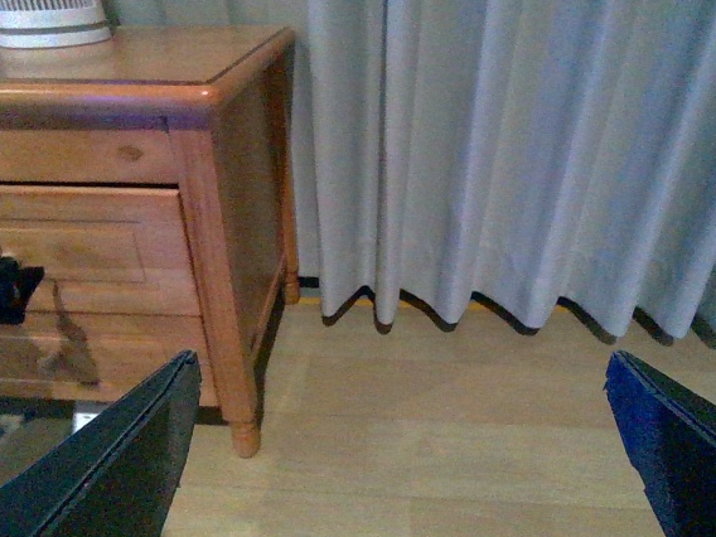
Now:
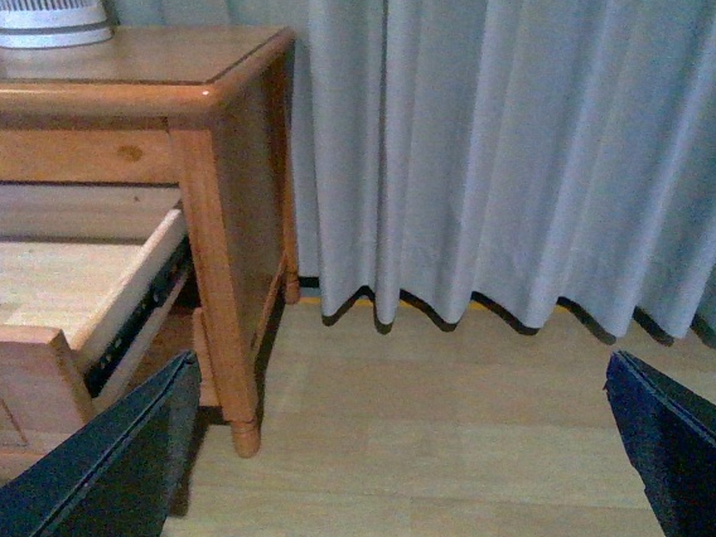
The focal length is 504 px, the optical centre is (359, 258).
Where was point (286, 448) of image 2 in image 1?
[286, 448]
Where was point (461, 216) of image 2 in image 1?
[461, 216]
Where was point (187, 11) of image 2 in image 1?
[186, 11]
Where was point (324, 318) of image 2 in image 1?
[324, 318]
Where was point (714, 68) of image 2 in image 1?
[714, 68]
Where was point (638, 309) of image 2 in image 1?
[638, 309]
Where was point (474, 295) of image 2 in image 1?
[474, 295]
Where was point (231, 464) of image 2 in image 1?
[230, 465]
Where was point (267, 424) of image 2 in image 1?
[267, 424]
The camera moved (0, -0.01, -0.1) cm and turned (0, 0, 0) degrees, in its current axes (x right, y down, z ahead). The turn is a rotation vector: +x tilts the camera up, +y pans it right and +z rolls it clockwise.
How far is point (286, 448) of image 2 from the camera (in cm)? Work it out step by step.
Match in image 1: (286, 448)
Lens distortion: small
Corrected for the turn = (286, 448) rotated by (0, 0, 0) degrees = (286, 448)
Shift in x = 286 - 286 = 0 px, too small to triangulate
Estimated depth ≈ 72.4 cm
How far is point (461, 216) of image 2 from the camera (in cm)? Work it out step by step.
Match in image 1: (461, 216)
Lens distortion: small
Corrected for the turn = (461, 216) rotated by (0, 0, 0) degrees = (461, 216)
Shift in x = 461 - 461 = 0 px, too small to triangulate
Estimated depth ≈ 80.5 cm
